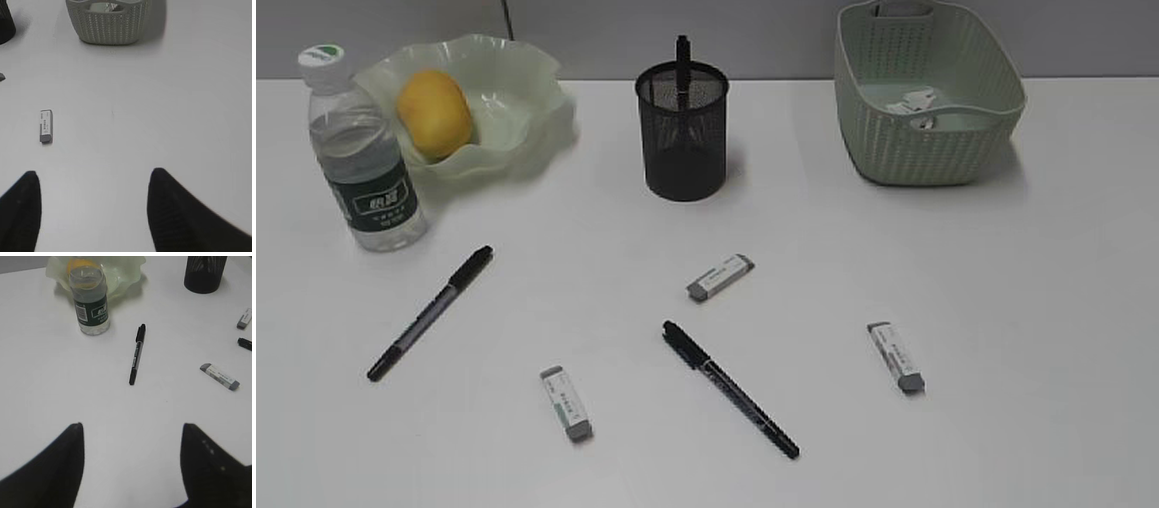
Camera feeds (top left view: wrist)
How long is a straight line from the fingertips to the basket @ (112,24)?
I'd put it at 41 cm.
